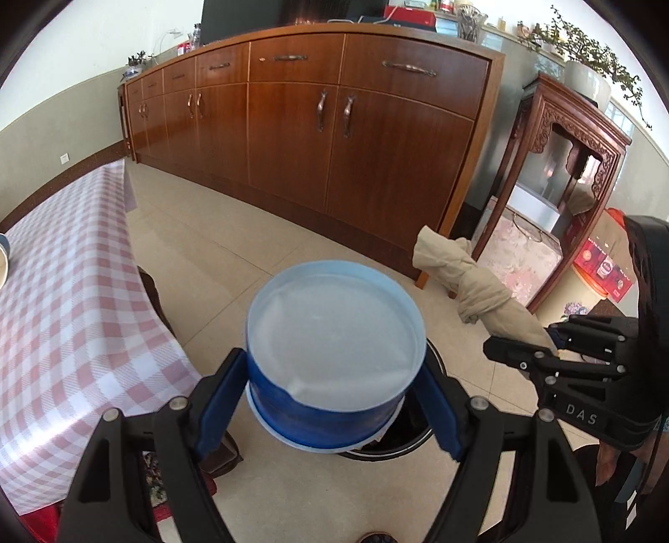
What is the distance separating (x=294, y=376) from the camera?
0.271ft

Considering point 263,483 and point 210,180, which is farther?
point 210,180

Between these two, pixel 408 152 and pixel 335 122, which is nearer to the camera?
pixel 408 152

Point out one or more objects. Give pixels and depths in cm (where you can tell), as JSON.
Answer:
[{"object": "bin", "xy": [422, 437], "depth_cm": 28.4}, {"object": "carved side table", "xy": [610, 132]}, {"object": "beige cloth", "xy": [473, 288], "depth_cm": 16.1}, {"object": "blue paper bowl", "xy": [335, 355], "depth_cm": 8.9}]

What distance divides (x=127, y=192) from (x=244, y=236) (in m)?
0.528

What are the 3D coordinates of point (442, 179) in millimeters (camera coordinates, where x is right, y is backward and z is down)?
(306, -589, -280)

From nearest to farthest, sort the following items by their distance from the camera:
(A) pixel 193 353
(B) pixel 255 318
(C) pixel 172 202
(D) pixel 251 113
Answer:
(B) pixel 255 318 → (A) pixel 193 353 → (D) pixel 251 113 → (C) pixel 172 202

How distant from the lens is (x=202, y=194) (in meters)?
1.153

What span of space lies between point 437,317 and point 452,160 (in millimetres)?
474

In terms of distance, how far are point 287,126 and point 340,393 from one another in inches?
34.60

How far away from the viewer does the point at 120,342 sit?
0.124 metres

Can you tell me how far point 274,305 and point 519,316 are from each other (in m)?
0.161

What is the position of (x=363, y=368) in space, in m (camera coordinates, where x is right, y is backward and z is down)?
(0.013, -0.087, 0.030)

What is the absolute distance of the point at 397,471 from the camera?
43.7cm

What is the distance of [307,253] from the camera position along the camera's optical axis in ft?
2.948

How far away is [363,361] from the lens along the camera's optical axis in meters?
0.089

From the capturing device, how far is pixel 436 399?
0.081m

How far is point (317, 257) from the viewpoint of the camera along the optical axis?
88.4 centimetres
